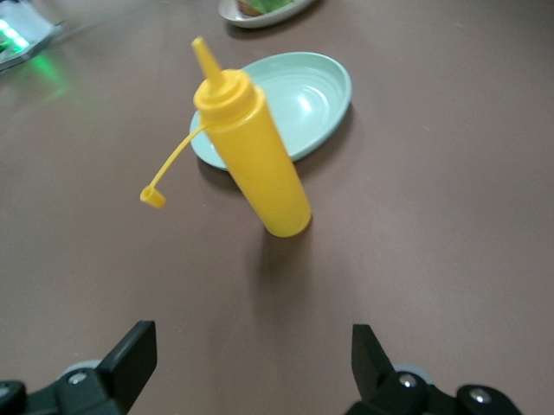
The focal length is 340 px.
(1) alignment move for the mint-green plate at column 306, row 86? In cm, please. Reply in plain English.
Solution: To center the mint-green plate on the tool axis, the gripper moves 4.8cm right and 18.2cm up.
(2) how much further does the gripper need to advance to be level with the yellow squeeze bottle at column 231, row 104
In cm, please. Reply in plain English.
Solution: In the pointing direction, the distance still to close between the jaws and the yellow squeeze bottle is 4.6cm.
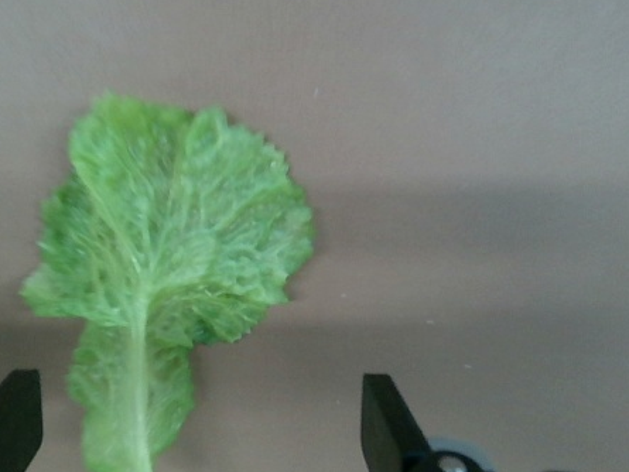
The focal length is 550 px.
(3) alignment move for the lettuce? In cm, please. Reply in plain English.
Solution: To center the lettuce on the tool axis, the gripper moves 1.5cm left and 3.8cm up.
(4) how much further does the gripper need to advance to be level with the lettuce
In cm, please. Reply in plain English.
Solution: In the pointing direction, the distance still to close between the jaws and the lettuce is 6.8cm.
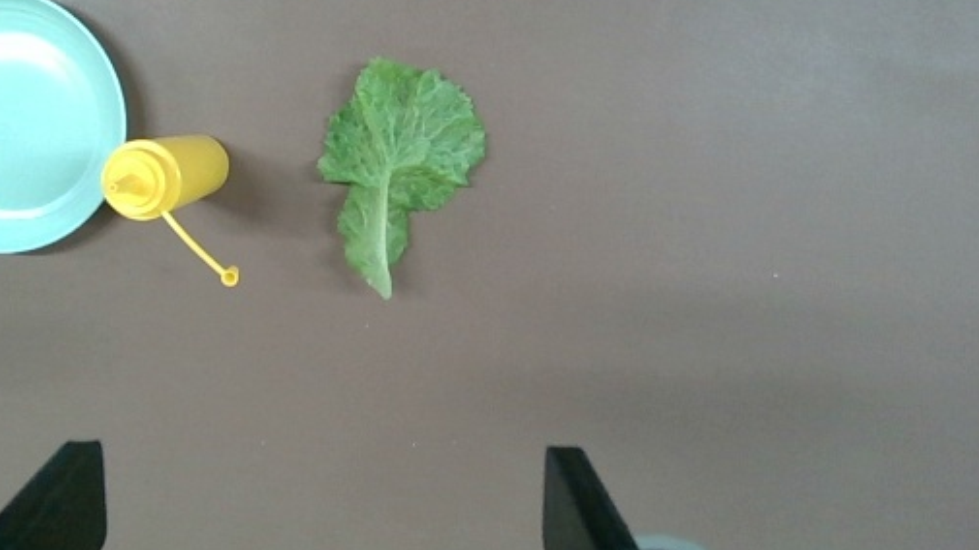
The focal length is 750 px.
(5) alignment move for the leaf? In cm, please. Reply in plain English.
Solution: To center the leaf on the tool axis, the gripper moves 3.2cm right and 5.1cm up.
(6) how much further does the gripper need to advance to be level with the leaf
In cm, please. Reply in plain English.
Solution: In the pointing direction, the distance still to close between the jaws and the leaf is 39.8cm.
